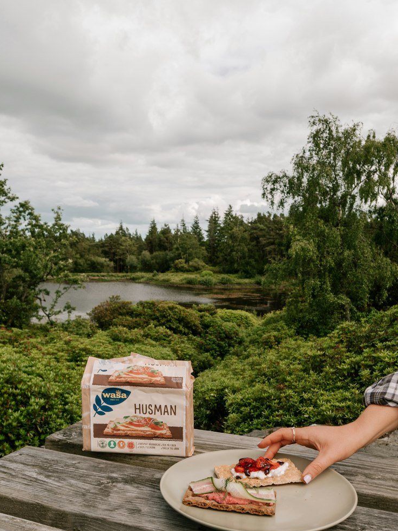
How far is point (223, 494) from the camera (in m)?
1.163
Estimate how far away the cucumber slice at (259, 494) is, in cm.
118.4
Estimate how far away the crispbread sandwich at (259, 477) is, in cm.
130.2
